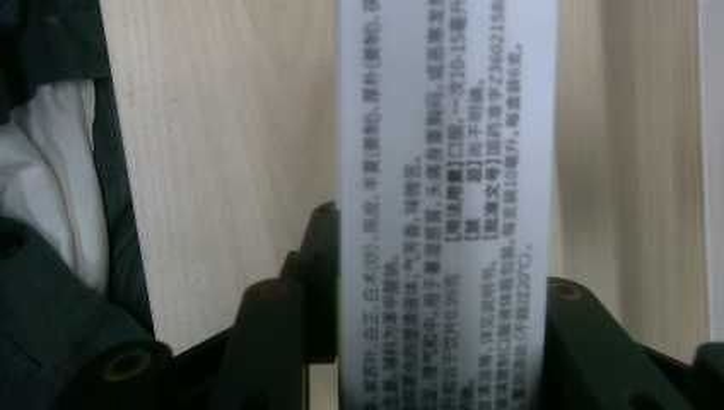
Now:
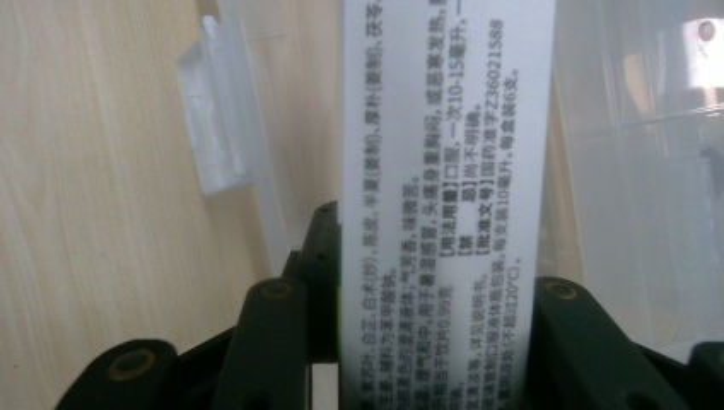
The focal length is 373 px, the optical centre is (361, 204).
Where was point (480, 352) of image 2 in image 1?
moved
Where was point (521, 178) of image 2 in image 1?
moved
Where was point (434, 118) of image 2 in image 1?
moved
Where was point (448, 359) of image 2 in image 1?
moved
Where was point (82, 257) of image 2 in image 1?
hidden
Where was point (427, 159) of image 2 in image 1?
moved
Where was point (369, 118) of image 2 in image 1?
moved
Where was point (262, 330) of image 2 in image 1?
on the gripper
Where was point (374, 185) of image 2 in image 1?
moved
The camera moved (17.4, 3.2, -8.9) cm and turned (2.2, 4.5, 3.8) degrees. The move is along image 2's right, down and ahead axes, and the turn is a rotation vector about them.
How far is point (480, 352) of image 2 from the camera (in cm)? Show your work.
In image 1: it moved, so can't triangulate
Depth by eye ~ 6.6 cm
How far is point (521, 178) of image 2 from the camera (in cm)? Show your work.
In image 1: it moved, so can't triangulate
Depth by eye ~ 6.1 cm
